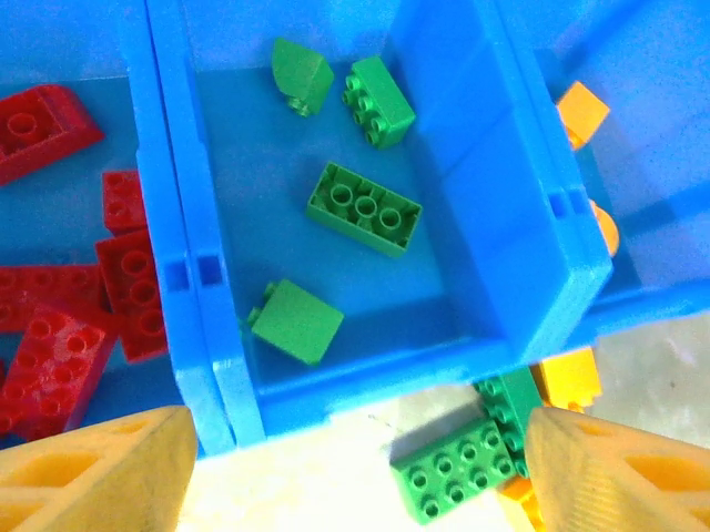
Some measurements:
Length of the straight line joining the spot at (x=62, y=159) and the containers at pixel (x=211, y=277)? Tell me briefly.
Close to 17.0 cm.
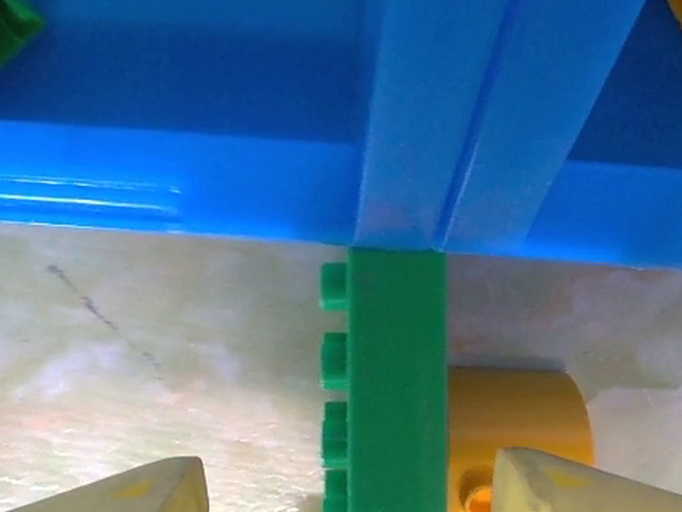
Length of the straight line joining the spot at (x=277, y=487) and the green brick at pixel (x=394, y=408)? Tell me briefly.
Close to 4.9 cm.
